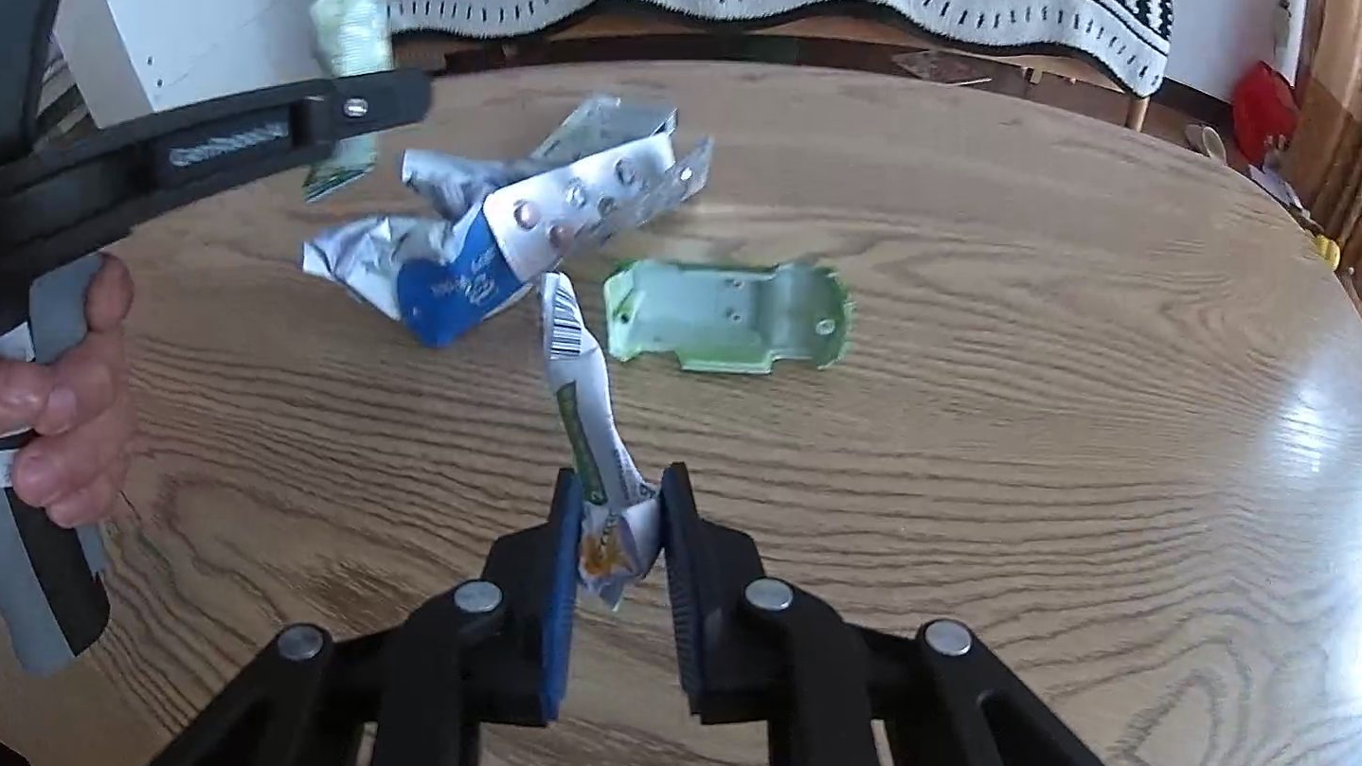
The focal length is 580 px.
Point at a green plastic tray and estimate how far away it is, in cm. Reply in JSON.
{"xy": [729, 318], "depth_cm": 19.2}
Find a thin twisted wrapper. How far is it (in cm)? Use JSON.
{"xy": [587, 399], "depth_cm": 12.3}
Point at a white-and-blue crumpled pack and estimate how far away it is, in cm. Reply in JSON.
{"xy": [431, 276], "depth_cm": 20.0}
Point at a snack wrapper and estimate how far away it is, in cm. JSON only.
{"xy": [355, 10], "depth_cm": 13.8}
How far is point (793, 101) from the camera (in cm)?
32.3
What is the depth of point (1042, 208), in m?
0.23
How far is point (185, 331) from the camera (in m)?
0.26
